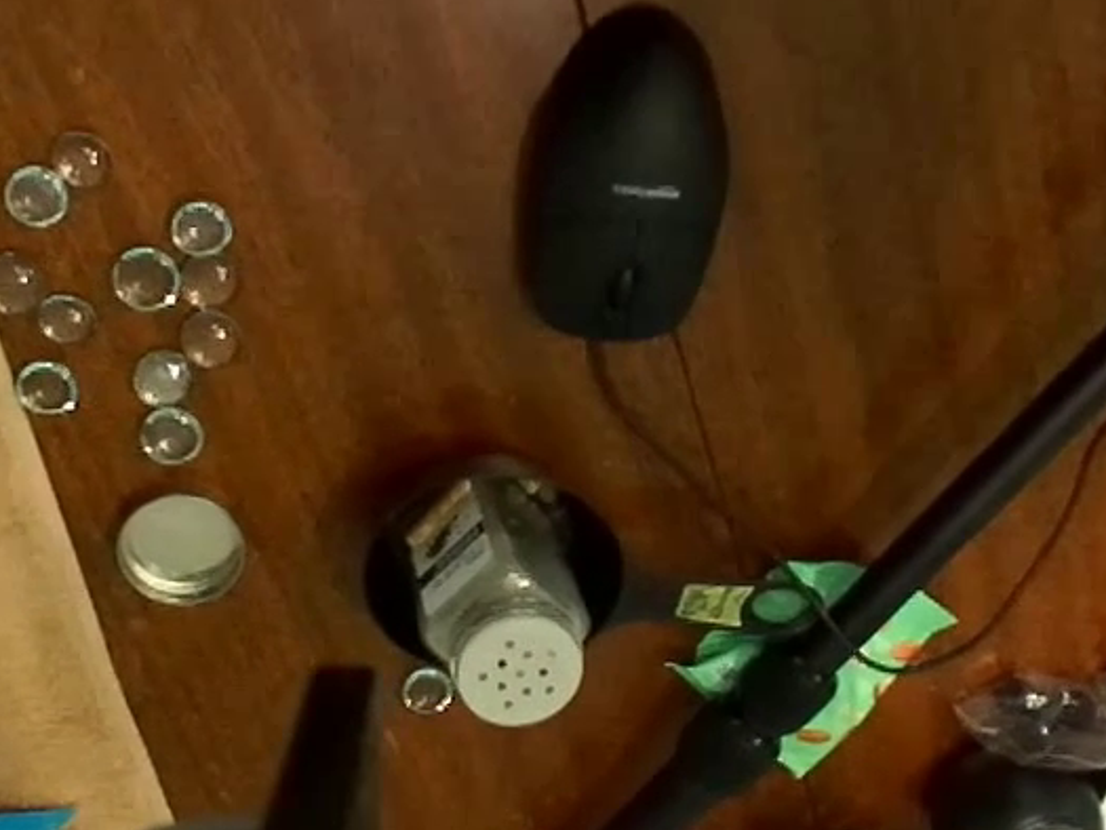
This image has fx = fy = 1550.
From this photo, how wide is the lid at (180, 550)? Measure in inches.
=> 1.8
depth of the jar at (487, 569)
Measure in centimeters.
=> 48.8
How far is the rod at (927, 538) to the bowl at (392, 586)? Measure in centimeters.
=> 19.4
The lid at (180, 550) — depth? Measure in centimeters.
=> 55.0
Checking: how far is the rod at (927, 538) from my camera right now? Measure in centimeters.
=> 55.9
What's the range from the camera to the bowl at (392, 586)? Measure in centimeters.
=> 54.3
